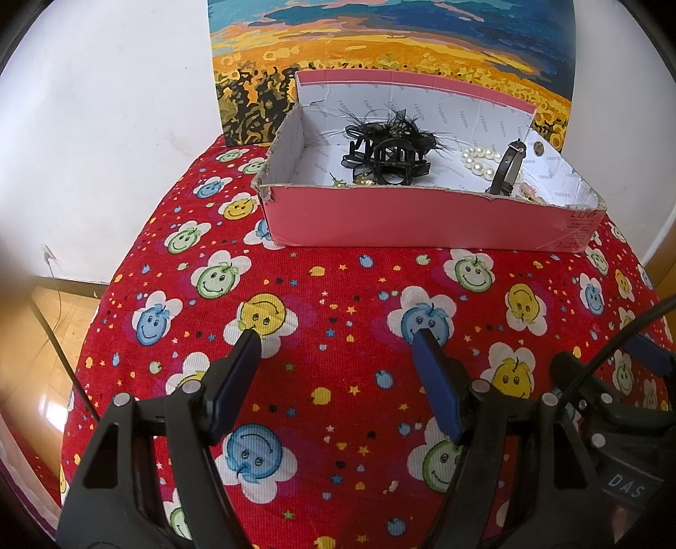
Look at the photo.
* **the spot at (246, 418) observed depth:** 101 mm
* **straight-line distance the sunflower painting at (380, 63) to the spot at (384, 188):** 213 mm
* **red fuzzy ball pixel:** can't see any red fuzzy ball
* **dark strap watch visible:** yep
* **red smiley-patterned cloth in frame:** yep
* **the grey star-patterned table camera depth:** grey star-patterned table not found
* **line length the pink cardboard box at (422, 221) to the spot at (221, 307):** 128 mm
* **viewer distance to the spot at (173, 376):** 112 mm
